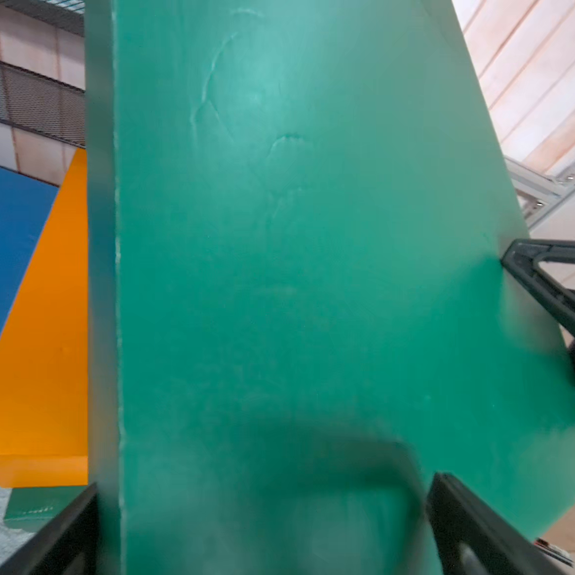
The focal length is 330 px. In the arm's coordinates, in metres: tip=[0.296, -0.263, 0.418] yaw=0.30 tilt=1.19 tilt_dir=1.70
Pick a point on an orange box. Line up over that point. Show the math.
Orange box: at (22, 440)
Going straight down, the gripper lands at: (273, 489)
Error right in the image ≈ -0.107 m
Error up in the image ≈ 0.053 m
Image right, in the arm's axes = (cos(yaw), sin(yaw)) = (cos(0.30), sin(0.30)) = (0.955, 0.296)
Image up, in the arm's axes = (-sin(yaw), cos(yaw)) = (-0.296, 0.955)
Move = error right * image right + error up * image up = -0.107 * (0.955, 0.296) + 0.053 * (-0.296, 0.955) = (-0.118, 0.019) m
New position = tip + move = (0.296, -0.263) + (-0.118, 0.019) = (0.178, -0.244) m
Distance to move = sqrt((-0.118)^2 + 0.019^2) = 0.120 m
Lined up to begin with (within 0.02 m)? 0.120 >= 0.02, so no
